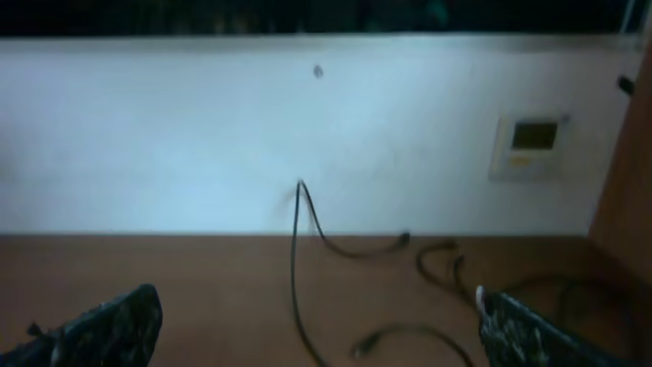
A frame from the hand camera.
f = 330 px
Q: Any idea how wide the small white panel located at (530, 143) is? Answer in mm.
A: Around 129 mm
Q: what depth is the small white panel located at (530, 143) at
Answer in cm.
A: Around 62.6 cm
